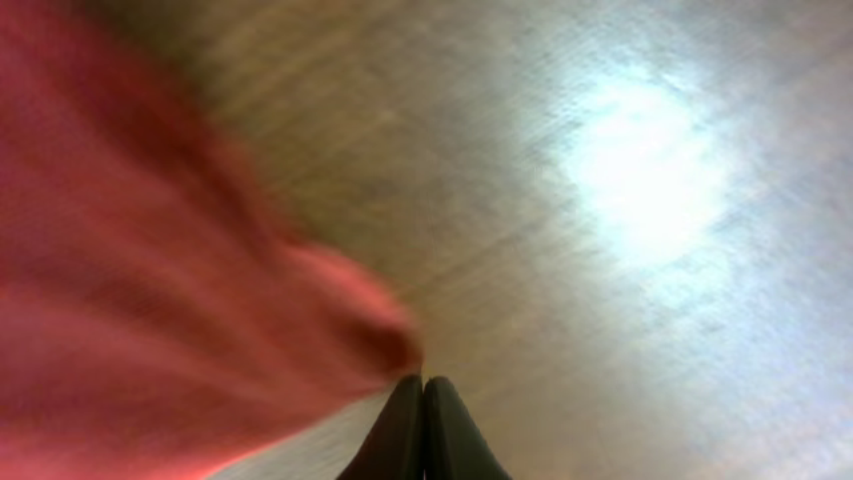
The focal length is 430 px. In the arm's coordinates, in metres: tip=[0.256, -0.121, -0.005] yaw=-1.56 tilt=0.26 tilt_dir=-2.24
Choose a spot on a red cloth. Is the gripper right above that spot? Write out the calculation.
Red cloth: pixel (196, 332)
Where the gripper would land: (416, 376)
Gap right in the picture ≈ -0.042 m
Gap up in the picture ≈ 0.021 m
Picture right, in the arm's axes = (cos(yaw), sin(yaw)) = (cos(-1.56), sin(-1.56)) = (0.011, -1.000)
Picture up, in the arm's axes = (-sin(yaw), cos(yaw)) = (1.000, 0.011)
Move = gap right × picture right + gap up × picture up = -0.042 × (0.011, -1.000) + 0.021 × (1.000, 0.011) = (0.021, 0.042) m
New position = tip + move = (0.256, -0.121) + (0.021, 0.042) = (0.277, -0.079) m
Distance to move = √(0.021² + 0.042²) = 0.047 m
Lined up (within 0.02 m)? 0.047 ≥ 0.02, so no
